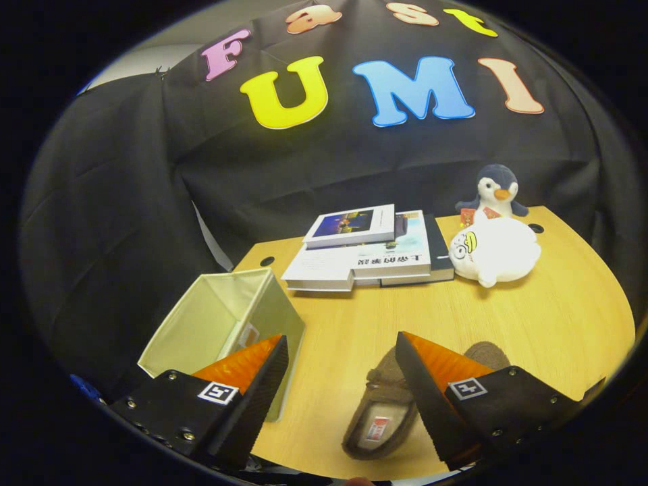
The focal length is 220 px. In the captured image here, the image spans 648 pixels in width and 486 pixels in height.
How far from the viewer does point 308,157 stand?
2.421ft

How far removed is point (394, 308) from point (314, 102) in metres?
0.747

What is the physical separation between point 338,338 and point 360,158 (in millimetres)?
633

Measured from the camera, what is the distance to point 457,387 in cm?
5.7

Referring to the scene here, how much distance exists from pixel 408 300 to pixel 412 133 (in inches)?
23.39

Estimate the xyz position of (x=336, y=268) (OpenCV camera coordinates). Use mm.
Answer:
(26, 60, 459)

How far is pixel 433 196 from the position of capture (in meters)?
0.700

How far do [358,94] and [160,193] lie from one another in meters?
0.912

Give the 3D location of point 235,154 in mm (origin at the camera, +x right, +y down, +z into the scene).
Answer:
(-363, -407, 780)

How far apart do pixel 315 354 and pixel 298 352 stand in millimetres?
36

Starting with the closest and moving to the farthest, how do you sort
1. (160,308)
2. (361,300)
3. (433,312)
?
1. (433,312)
2. (361,300)
3. (160,308)

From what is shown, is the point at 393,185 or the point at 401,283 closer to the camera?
the point at 401,283

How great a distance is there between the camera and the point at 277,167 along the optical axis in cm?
78.3

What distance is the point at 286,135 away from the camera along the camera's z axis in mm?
702

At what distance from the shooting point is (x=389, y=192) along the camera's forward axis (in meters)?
0.742

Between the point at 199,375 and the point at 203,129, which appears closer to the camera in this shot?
the point at 199,375

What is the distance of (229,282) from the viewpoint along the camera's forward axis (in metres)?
0.395

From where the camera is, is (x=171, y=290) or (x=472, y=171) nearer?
(x=472, y=171)

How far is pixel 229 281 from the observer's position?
15.46 inches

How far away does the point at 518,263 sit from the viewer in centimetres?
29.1

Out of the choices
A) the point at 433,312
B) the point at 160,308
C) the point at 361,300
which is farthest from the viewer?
the point at 160,308

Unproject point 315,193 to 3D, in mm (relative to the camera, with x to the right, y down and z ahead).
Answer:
(-34, -213, 811)

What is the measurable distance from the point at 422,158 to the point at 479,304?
1.829 ft
